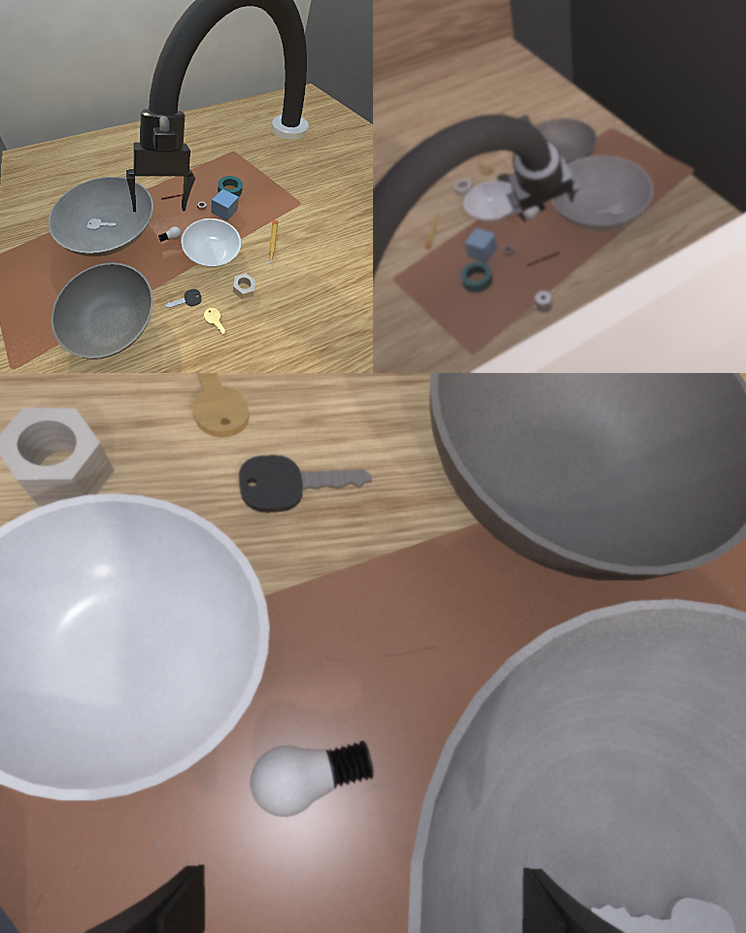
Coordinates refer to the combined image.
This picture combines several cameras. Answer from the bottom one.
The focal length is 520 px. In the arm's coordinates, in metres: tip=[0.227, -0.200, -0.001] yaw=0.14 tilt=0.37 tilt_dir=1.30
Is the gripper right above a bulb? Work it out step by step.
Bulb: pixel (306, 776)
Going straight down, the gripper lands at: (346, 879)
Offset right in the picture ≈ -0.017 m
Offset up in the picture ≈ 0.033 m
Picture right, in the arm's axes = (cos(yaw), sin(yaw)) = (cos(0.14), sin(0.14)) = (0.990, 0.140)
Picture up, in the arm's axes = (-sin(yaw), cos(yaw)) = (-0.140, 0.990)
Move = offset right × picture right + offset up × picture up = -0.017 × (0.990, 0.140) + 0.033 × (-0.140, 0.990) = (-0.021, 0.030) m
New position = tip + move = (0.227, -0.200) + (-0.021, 0.030) = (0.206, -0.170) m
Distance to move = √((-0.021)² + 0.030²) = 0.037 m
Lined up (within 0.02 m)? 0.037 ≥ 0.02, so no
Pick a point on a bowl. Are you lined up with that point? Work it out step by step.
Bowl: pixel (595, 773)
Going straight down, the gripper lands at: (346, 879)
Offset right in the picture ≈ 0.094 m
Offset up in the picture ≈ 0.036 m
Picture right, in the arm's axes = (cos(yaw), sin(yaw)) = (cos(0.14), sin(0.14)) = (0.990, 0.140)
Picture up, in the arm's axes = (-sin(yaw), cos(yaw)) = (-0.140, 0.990)
Move = offset right × picture right + offset up × picture up = 0.094 × (0.990, 0.140) + 0.036 × (-0.140, 0.990) = (0.088, 0.049) m
New position = tip + move = (0.227, -0.200) + (0.088, 0.049) = (0.315, -0.151) m
Distance to move = √(0.088² + 0.049²) = 0.101 m
Lined up (within 0.02 m)? 0.101 ≥ 0.02, so no
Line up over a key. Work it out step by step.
Key: pixel (674, 920)
Going straight down, the gripper lands at: (346, 879)
Offset right in the picture ≈ 0.114 m
Offset up in the picture ≈ -0.013 m
Picture right, in the arm's axes = (cos(yaw), sin(yaw)) = (cos(0.14), sin(0.14)) = (0.990, 0.140)
Picture up, in the arm's axes = (-sin(yaw), cos(yaw)) = (-0.140, 0.990)
Move = offset right × picture right + offset up × picture up = 0.114 × (0.990, 0.140) + (-0.013) × (-0.140, 0.990) = (0.115, 0.003) m
New position = tip + move = (0.227, -0.200) + (0.115, 0.003) = (0.342, -0.197) m
Distance to move = √(0.115² + 0.003²) = 0.115 m
Already lined up (within 0.02 m)? 0.115 ≥ 0.02, so no
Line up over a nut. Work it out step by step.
Nut: pixel (48, 439)
Going straight down, the gripper lands at: (346, 879)
Offset right in the picture ≈ -0.124 m
Offset up in the picture ≈ 0.162 m
Picture right, in the arm's axes = (cos(yaw), sin(yaw)) = (cos(0.14), sin(0.14)) = (0.990, 0.140)
Picture up, in the arm's axes = (-sin(yaw), cos(yaw)) = (-0.140, 0.990)
Move = offset right × picture right + offset up × picture up = -0.124 × (0.990, 0.140) + 0.162 × (-0.140, 0.990) = (-0.145, 0.143) m
New position = tip + move = (0.227, -0.200) + (-0.145, 0.143) = (0.082, -0.057) m
Distance to move = √((-0.145)² + 0.143²) = 0.204 m
Already lined up (within 0.02 m)? 0.204 ≥ 0.02, so no
